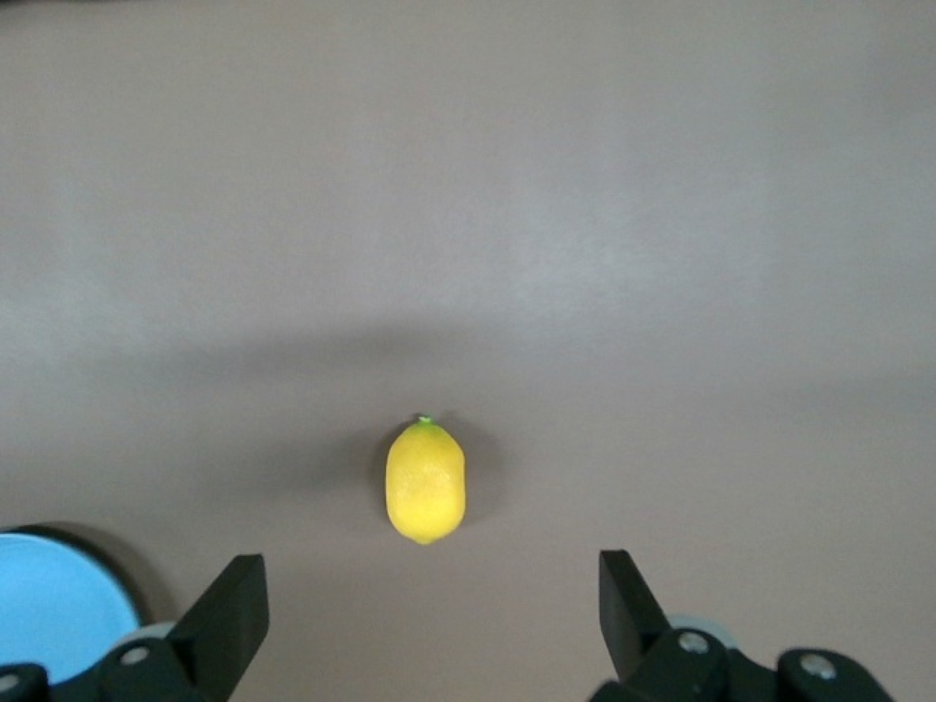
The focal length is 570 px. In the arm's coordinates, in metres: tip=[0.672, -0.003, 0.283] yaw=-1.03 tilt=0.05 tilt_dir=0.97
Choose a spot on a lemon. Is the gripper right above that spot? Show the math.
Lemon: at (424, 459)
Where the gripper would land: (462, 403)
Offset right in the picture: about -0.025 m
Offset up in the picture: about -0.032 m
Picture right, in the arm's axes = (cos(yaw), sin(yaw)) = (cos(-1.03), sin(-1.03)) = (0.515, -0.857)
Picture up, in the arm's axes = (-sin(yaw), cos(yaw)) = (0.857, 0.515)
Move = offset right * picture right + offset up * picture up = -0.025 * (0.515, -0.857) + (-0.032) * (0.857, 0.515) = (-0.040, 0.005) m
Target = tip + move = (0.672, -0.003) + (-0.040, 0.005) = (0.632, 0.002) m
Distance to move = sqrt((-0.040)^2 + 0.005^2) = 0.040 m
Lined up (within 0.02 m)? 0.040 >= 0.02, so no
